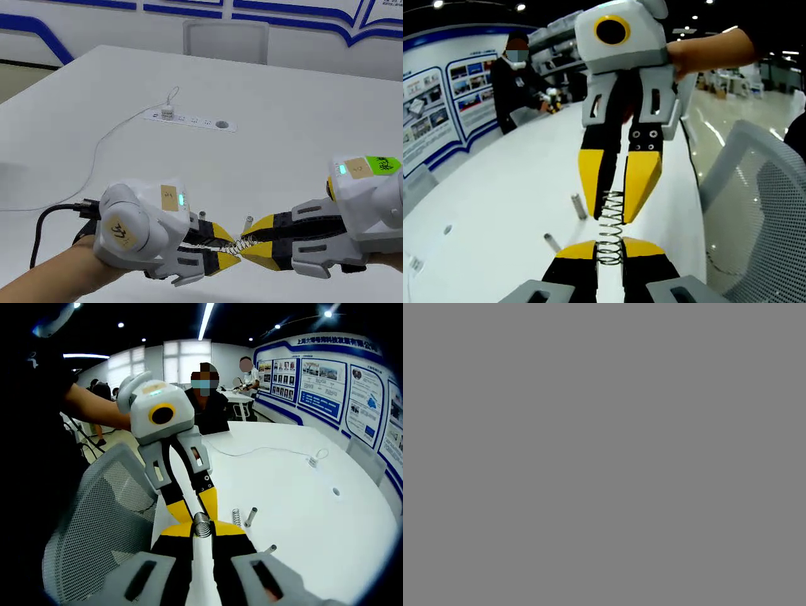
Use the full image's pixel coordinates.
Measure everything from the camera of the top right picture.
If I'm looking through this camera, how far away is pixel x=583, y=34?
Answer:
11.3 cm
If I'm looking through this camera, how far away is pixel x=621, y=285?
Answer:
16.9 cm
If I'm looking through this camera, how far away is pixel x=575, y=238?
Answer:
25.5 cm
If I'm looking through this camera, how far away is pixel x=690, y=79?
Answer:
87.5 cm
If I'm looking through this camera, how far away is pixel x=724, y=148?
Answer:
25.5 cm
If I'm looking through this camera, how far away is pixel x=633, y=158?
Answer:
10.5 cm
